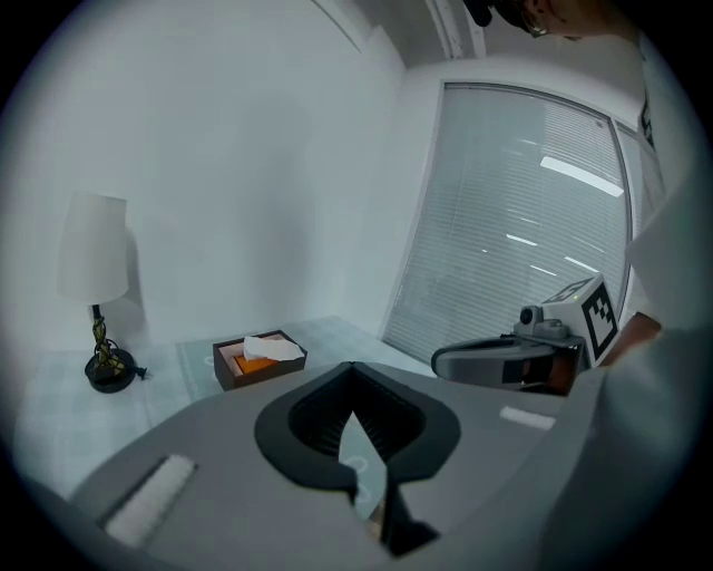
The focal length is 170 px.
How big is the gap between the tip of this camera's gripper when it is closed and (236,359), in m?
0.37

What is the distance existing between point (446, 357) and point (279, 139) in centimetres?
67.0

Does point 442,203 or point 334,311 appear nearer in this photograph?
point 442,203

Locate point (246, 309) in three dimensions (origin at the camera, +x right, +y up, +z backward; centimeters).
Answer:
(-37.6, -8.7, -51.7)

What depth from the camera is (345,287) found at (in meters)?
0.94

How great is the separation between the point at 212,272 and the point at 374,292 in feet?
2.27

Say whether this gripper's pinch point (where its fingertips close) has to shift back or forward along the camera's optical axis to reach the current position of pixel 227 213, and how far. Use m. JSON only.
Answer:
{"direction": "forward", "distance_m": 0.270}

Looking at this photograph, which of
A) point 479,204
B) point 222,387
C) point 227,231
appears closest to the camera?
point 222,387

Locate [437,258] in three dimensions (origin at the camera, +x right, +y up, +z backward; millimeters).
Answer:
(375, 120, -727)

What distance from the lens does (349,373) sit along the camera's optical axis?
95 mm

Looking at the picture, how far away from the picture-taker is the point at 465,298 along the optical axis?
2.189 feet

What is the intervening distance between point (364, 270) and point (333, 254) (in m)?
0.19

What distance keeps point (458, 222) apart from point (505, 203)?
24.6 cm

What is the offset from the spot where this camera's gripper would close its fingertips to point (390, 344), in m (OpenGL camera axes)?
(0.168, -0.253, -0.713)

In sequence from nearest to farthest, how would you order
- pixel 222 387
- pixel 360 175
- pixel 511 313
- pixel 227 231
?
pixel 222 387
pixel 227 231
pixel 511 313
pixel 360 175

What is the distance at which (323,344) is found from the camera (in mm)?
648

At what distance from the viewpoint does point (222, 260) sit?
408 mm

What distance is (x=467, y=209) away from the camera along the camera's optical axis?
25.95 inches

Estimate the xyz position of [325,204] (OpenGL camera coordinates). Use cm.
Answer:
(-12.7, 33.7, -66.6)

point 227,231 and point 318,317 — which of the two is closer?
point 227,231

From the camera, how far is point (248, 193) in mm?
409

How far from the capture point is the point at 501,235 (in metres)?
0.59

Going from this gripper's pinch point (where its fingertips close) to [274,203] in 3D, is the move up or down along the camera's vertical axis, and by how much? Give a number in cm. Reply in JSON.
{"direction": "up", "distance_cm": 31.6}

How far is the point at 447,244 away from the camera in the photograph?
27.80 inches

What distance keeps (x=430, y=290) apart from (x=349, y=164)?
0.70 metres

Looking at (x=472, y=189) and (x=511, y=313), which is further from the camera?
(x=472, y=189)

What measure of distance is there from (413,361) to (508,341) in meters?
0.66
